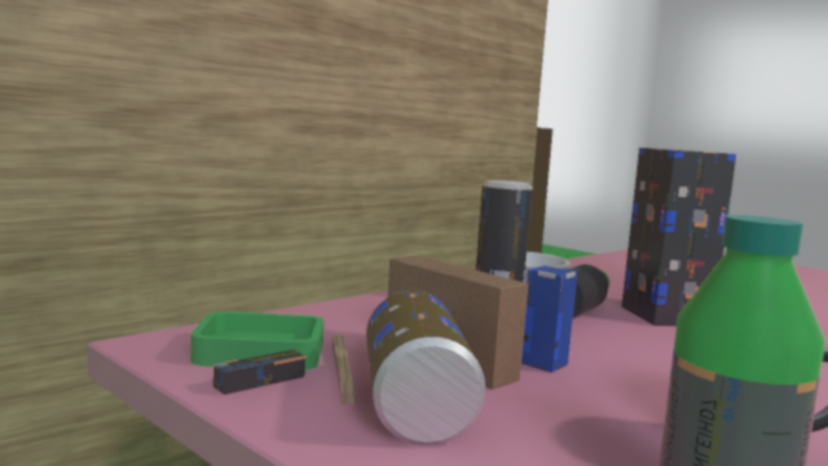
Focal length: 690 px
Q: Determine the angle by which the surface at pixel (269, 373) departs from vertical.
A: 0°.
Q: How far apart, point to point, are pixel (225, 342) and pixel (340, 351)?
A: 0.088 m.
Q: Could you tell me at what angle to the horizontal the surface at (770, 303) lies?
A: 62°.
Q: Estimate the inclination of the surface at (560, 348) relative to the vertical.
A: 0°.
